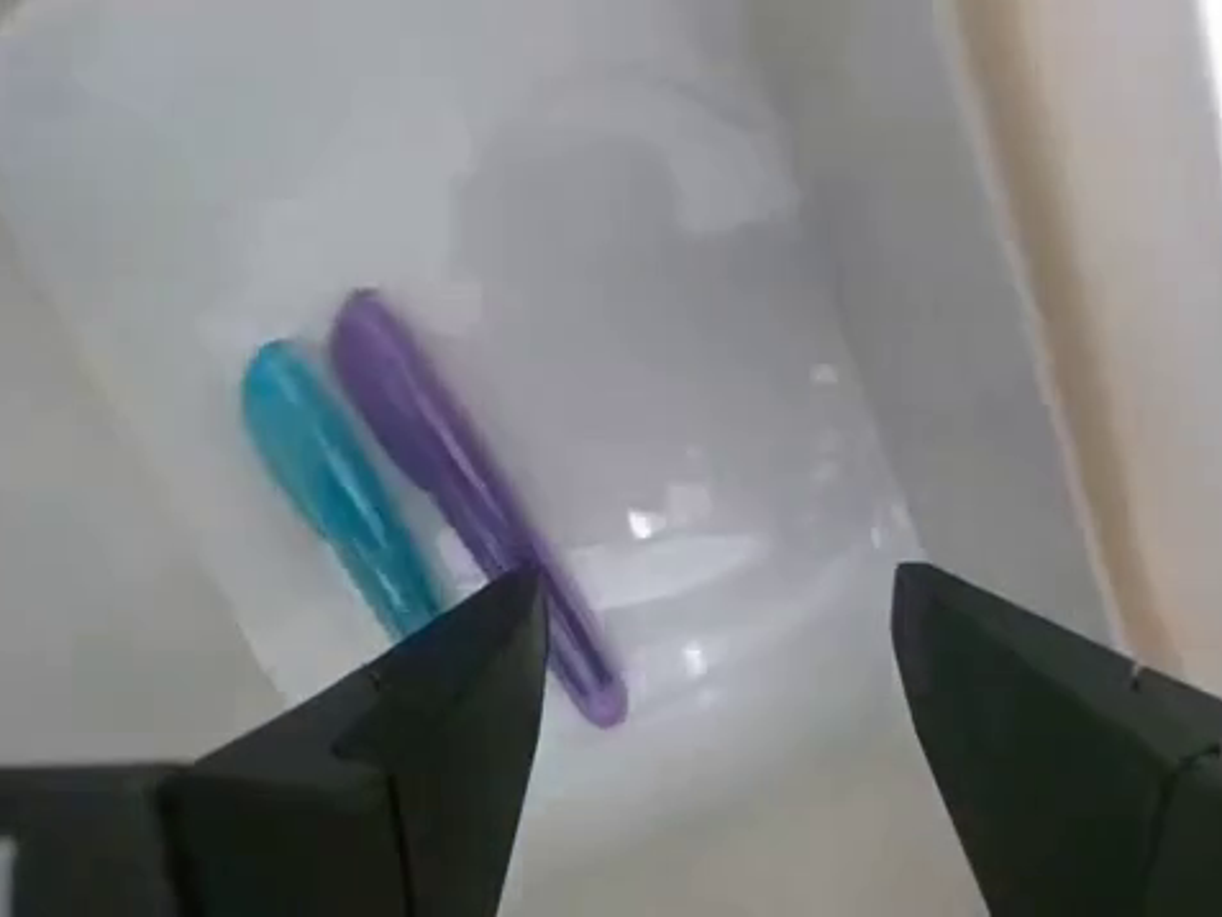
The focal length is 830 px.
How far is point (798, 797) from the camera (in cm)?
17.4
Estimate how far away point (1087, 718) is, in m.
0.066
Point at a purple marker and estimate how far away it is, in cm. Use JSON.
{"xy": [467, 495], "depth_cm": 14.8}
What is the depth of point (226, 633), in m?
0.152
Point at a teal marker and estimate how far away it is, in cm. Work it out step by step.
Location: (339, 495)
Edges: (299, 511), (372, 469)
Size in pixels = sqrt((372 - 299)**2 + (511 - 469)**2) = 84 px
Physical size ~ 1.5 cm
Distance from the camera = focal length * physical size / size in pixels = 830 * 1.5 / 84 = 14.8 cm
